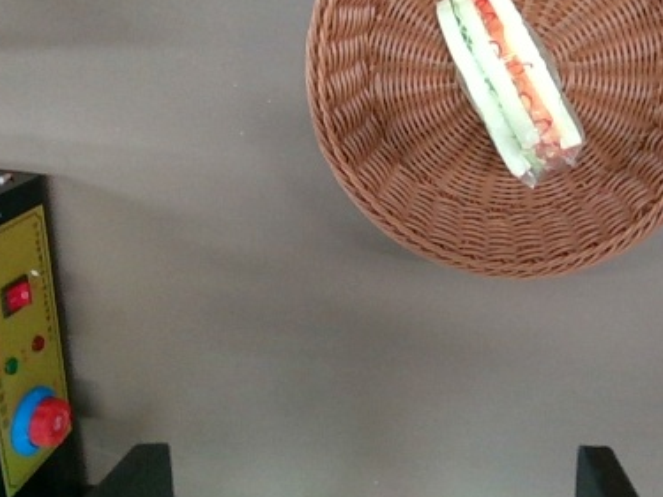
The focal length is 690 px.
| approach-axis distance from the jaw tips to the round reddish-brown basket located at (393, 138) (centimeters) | 38 |
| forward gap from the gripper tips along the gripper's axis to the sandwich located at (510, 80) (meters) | 0.28 |
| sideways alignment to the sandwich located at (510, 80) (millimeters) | 63 right |
